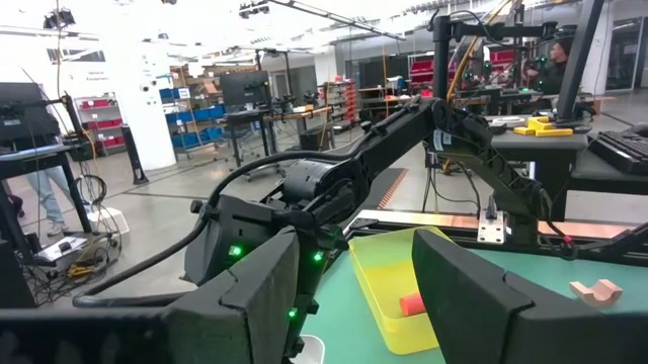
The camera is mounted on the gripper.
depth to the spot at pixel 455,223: 0.780m.
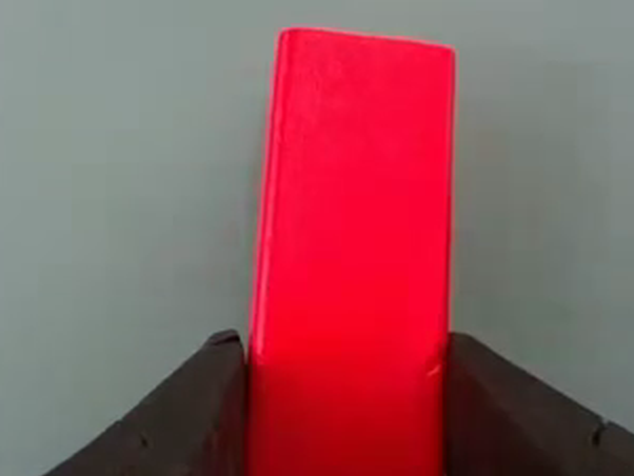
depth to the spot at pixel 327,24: 0.139m.
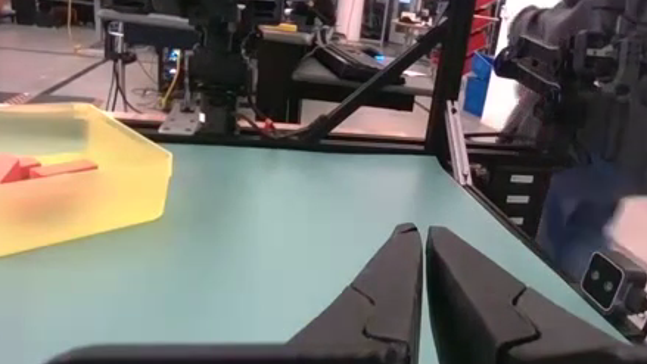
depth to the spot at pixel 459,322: 0.075m.
